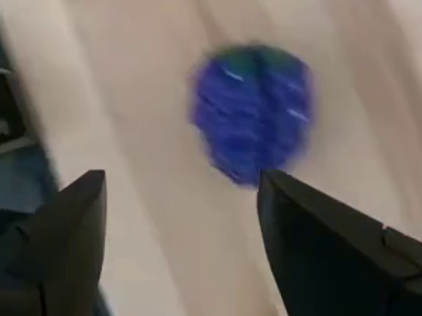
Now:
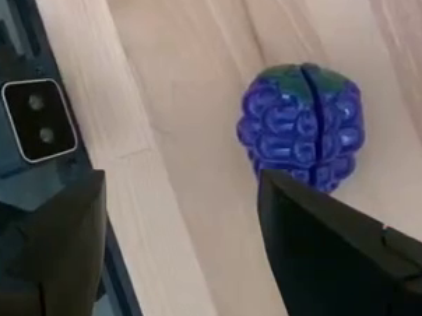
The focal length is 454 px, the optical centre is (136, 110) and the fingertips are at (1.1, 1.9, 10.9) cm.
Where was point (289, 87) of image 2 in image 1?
[241, 68]
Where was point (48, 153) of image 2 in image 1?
out of view
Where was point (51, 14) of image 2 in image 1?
[3, 4]
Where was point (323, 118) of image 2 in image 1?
[275, 98]
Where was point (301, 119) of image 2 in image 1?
[253, 100]
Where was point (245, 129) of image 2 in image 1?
[198, 111]
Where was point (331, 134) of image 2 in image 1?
[284, 114]
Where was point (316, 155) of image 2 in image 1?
[270, 135]
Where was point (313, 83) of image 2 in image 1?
[264, 63]
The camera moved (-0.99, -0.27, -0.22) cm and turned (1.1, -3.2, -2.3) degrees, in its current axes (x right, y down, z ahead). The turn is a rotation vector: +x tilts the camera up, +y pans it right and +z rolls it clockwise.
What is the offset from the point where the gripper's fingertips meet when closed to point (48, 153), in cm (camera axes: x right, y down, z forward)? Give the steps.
In image 1: out of view, so can't triangulate
Depth ~ 23.4 cm
Right of the camera = (x - centre x) * depth / focal length = (48 - 136) * 23.4 / 454 = -4.5 cm
Down from the camera = (y - centre y) * depth / focal length = (153 - 110) * 23.4 / 454 = 2.2 cm
Offset = (right, down, depth) - fingertips = (-4.5, 2.2, 23.4) - (1.1, 1.9, 10.9) = (-5.6, 0.3, 12.5) cm
If I closed now, would that point be between the fingertips? no
